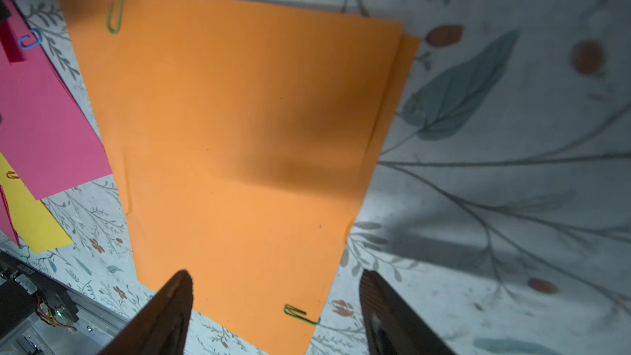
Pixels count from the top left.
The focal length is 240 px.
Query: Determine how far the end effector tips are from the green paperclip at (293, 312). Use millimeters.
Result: 68 millimetres
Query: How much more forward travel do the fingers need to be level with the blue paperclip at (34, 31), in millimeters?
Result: 87 millimetres
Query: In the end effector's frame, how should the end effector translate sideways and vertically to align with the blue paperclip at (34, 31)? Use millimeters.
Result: left by 141 millimetres and up by 81 millimetres
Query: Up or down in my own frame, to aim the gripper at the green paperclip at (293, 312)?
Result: down
